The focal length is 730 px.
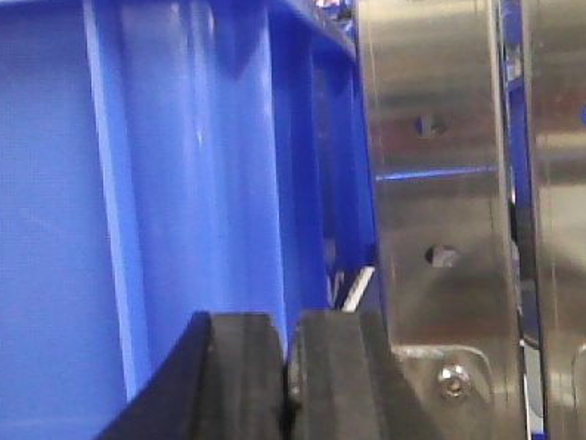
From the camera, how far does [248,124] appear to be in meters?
0.207

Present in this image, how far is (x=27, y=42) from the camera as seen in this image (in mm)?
193

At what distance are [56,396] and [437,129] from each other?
15.3cm

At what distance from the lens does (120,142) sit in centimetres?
19.1

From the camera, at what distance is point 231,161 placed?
0.204 meters

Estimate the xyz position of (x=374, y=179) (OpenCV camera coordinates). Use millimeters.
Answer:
(31, -15, 276)

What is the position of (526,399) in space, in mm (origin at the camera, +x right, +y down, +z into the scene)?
(86, 66, 283)

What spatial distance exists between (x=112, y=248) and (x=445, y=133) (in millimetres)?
128

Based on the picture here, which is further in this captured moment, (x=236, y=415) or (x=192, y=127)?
(x=192, y=127)

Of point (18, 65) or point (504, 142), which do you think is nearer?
point (18, 65)

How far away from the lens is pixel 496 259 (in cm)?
24.2

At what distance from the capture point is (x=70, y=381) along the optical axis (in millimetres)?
216

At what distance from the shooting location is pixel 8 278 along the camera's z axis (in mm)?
207

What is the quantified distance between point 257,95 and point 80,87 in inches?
1.93

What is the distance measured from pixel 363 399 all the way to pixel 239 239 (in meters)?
0.127

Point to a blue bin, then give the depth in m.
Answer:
(39, 245), 0.204 m

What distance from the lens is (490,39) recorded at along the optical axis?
0.810 feet
